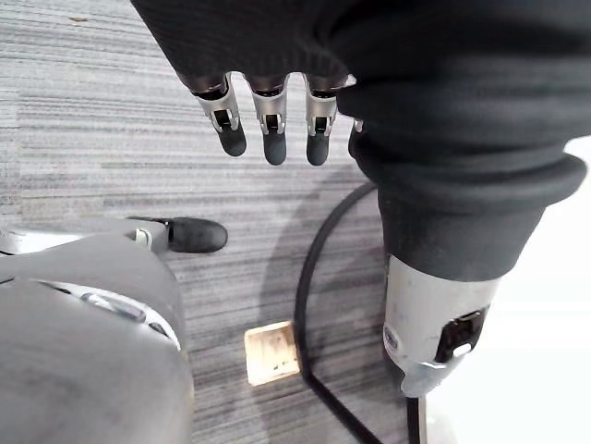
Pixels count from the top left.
Out of the spot at pixel column 299, row 339 and the spot at pixel column 420, row 332, which one is the farther away?
A: the spot at pixel column 420, row 332 B: the spot at pixel column 299, row 339
B: the spot at pixel column 299, row 339
At what distance from the camera does the spot at pixel column 120, row 261 appear?
A: 9 cm B: 19 cm C: 5 cm D: 2 cm
B: 19 cm
Give me the depth of the spot at pixel column 488, row 294.
A: 4 cm B: 8 cm
B: 8 cm
What's the distance from my viewpoint to the spot at pixel column 171, row 310?
A: 17 cm B: 27 cm
A: 17 cm
Can you measure the spot at pixel column 420, row 332 to the small wooden block at column 271, row 351?
A: 121 cm B: 12 cm C: 26 cm D: 56 cm
D: 56 cm
Of the small wooden block at column 271, row 351 and the spot at pixel column 75, row 192, which has the smaller depth?
A: the small wooden block at column 271, row 351 B: the spot at pixel column 75, row 192
B: the spot at pixel column 75, row 192
Give me the range from the camera to the spot at pixel column 180, row 179.
A: 81 cm B: 174 cm C: 119 cm D: 55 cm
D: 55 cm
Using depth, how far is the spot at pixel column 299, row 339 from the spot at pixel column 171, row 310?
A: 48 cm B: 30 cm C: 11 cm D: 18 cm
A: 48 cm
